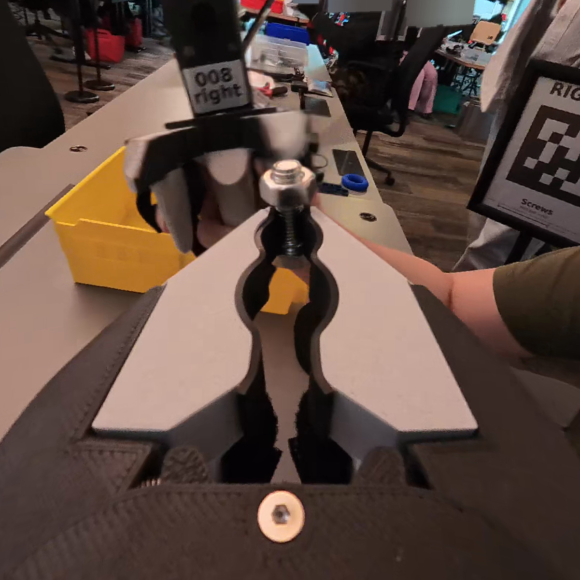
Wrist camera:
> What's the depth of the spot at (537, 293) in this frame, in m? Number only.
0.372
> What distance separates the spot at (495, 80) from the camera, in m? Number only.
0.774
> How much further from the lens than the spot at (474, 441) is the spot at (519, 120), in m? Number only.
0.628
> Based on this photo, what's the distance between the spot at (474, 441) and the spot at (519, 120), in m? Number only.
0.825
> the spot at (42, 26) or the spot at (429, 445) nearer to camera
spot at (429, 445)
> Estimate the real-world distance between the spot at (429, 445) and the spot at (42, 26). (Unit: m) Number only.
5.386
